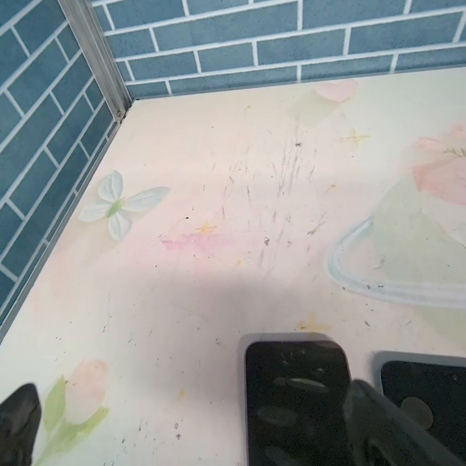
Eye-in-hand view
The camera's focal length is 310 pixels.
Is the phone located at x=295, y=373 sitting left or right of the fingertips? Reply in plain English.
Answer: To line up with the phone located at x=295, y=373, the gripper must shift right.
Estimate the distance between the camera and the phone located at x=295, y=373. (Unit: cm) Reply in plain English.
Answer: The depth at the phone located at x=295, y=373 is 22.3 cm.
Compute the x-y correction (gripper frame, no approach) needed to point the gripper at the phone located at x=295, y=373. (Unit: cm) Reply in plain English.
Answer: The in-plane displacement from the gripper axis to the phone located at x=295, y=373 amounts to 7.8 cm right and 10.7 cm down.
